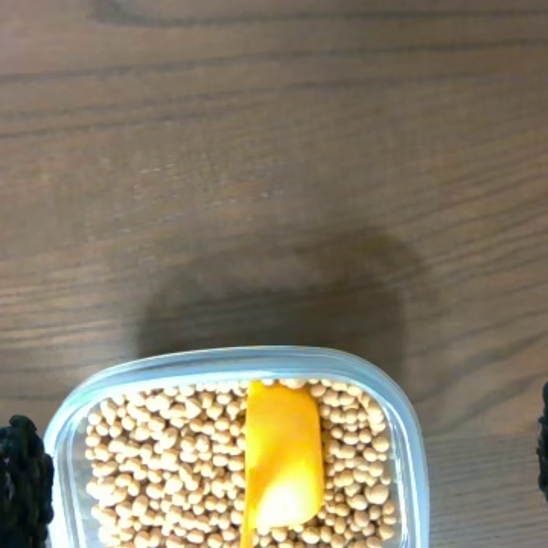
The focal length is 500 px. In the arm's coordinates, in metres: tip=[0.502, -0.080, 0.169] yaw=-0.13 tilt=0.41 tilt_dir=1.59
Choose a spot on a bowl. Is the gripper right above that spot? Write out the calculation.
Bowl: pixel (261, 363)
Where the gripper would land: (294, 348)
Error right in the image ≈ -0.014 m
Error up in the image ≈ -0.006 m
Image right, in the arm's axes = (cos(yaw), sin(yaw)) = (cos(-0.13), sin(-0.13)) = (0.992, -0.130)
Image up, in the arm's axes = (-sin(yaw), cos(yaw)) = (0.130, 0.992)
Move = error right · image right + error up · image up = -0.014 · (0.992, -0.130) + (-0.006) · (0.130, 0.992) = (-0.015, -0.004) m
New position = tip + move = (0.502, -0.080) + (-0.015, -0.004) = (0.487, -0.084) m
Length of the move = √((-0.015)² + (-0.004)²) = 0.016 m
Lined up (within 0.02 m)? 0.016 < 0.02, so yes
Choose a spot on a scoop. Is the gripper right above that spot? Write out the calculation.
Scoop: pixel (285, 458)
Where the gripper would land: (294, 348)
Error right in the image ≈ -0.003 m
Error up in the image ≈ -0.046 m
Image right, in the arm's axes = (cos(yaw), sin(yaw)) = (cos(-0.13), sin(-0.13)) = (0.992, -0.130)
Image up, in the arm's axes = (-sin(yaw), cos(yaw)) = (0.130, 0.992)
Move = error right · image right + error up · image up = -0.003 · (0.992, -0.130) + (-0.046) · (0.130, 0.992) = (-0.009, -0.045) m
New position = tip + move = (0.502, -0.080) + (-0.009, -0.045) = (0.493, -0.125) m
Length of the move = √((-0.009)² + (-0.045)²) = 0.046 m
Lined up (within 0.02 m)? 0.046 ≥ 0.02, so no
